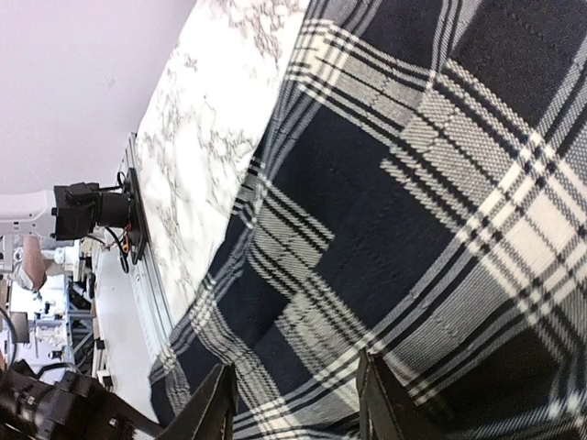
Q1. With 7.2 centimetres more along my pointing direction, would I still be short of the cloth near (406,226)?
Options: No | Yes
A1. No

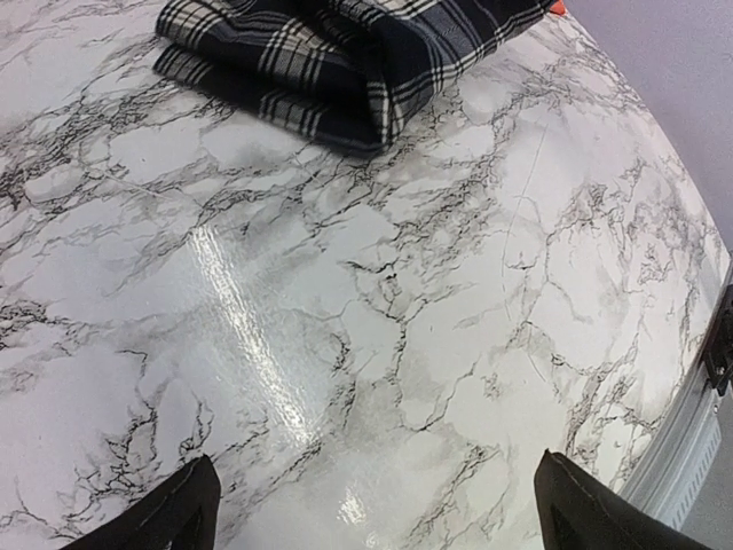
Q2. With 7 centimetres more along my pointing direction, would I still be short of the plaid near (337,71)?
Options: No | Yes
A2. Yes

